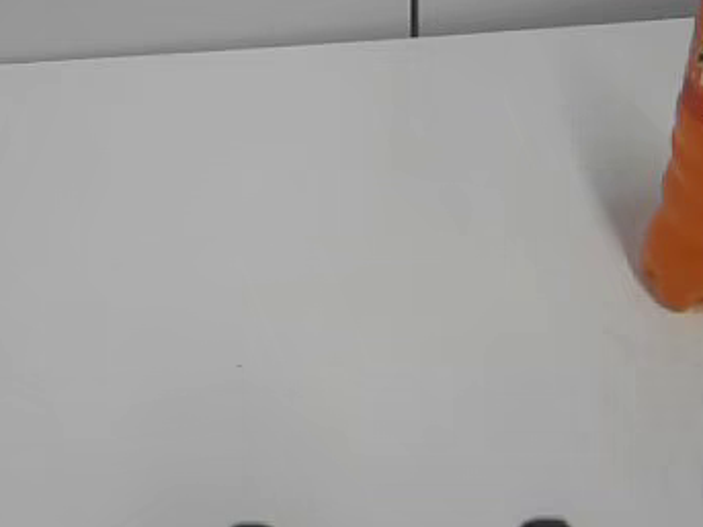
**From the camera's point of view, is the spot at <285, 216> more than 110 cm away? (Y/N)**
N

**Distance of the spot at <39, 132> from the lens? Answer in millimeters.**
~666 mm

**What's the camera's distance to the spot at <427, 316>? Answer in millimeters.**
~523 mm

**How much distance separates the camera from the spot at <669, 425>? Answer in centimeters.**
~46.4 cm

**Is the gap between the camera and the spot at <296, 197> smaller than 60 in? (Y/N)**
Y

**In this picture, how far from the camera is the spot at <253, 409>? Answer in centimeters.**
~48.0 cm

